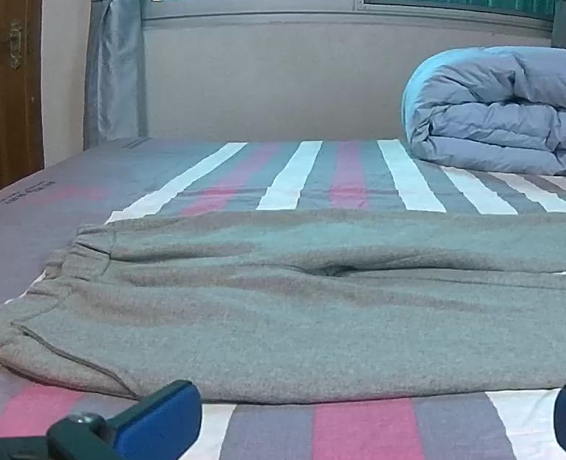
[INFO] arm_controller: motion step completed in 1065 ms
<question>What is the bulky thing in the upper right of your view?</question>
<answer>A rolled-up quilt</answer>
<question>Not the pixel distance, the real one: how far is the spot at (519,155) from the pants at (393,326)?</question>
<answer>75.3 cm</answer>
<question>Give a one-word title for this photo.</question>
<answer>Laundry</answer>
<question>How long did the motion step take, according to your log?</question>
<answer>1065 ms</answer>
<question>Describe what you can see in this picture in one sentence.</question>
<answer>A pair of grey pants lies flat on a bed with a striped sheet, with a rolled-up quilt behind it and part of a gripper at the bottom edge.</answer>
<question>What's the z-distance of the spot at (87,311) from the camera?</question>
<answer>41.4 cm</answer>
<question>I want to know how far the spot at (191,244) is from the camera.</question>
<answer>55.5 cm</answer>
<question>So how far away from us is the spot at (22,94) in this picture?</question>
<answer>183.3 cm</answer>
